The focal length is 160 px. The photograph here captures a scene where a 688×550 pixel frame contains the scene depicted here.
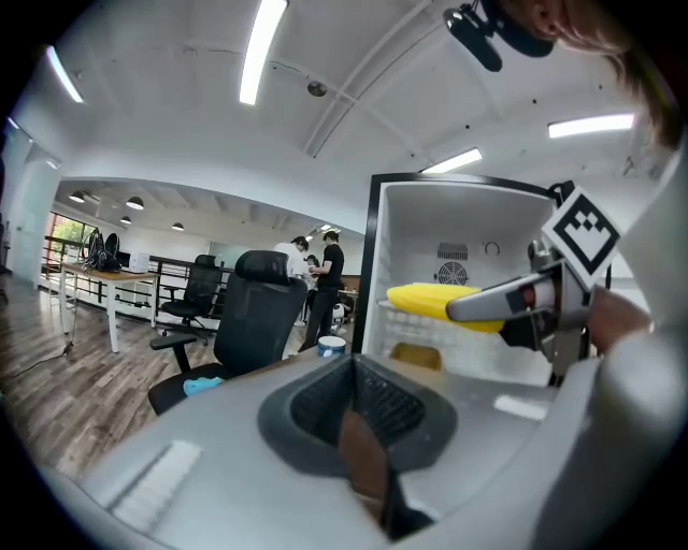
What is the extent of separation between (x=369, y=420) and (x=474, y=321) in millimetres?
126

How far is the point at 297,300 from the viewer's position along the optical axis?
0.78 metres

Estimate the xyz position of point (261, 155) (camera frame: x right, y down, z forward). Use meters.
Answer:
(-1.488, -2.061, 2.236)

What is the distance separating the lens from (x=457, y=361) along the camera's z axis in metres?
0.37

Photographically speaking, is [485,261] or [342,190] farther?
[342,190]

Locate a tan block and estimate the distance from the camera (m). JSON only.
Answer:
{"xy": [414, 355], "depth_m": 0.377}

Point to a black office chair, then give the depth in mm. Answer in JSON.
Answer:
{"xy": [253, 312], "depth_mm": 768}

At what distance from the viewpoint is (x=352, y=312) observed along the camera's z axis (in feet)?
13.62

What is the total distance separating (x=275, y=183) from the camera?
2447mm

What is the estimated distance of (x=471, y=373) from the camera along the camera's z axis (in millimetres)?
343

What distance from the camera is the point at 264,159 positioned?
89.90 inches

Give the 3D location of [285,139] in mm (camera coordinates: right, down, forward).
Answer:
(-1158, -2509, 2380)

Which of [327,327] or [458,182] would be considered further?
[327,327]

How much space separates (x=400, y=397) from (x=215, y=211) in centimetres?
501.1

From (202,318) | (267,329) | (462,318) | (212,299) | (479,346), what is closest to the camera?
(462,318)

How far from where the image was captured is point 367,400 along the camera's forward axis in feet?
0.29

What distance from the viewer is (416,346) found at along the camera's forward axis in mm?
407

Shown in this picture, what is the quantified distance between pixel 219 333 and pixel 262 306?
322 mm

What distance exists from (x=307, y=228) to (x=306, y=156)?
223.8 cm
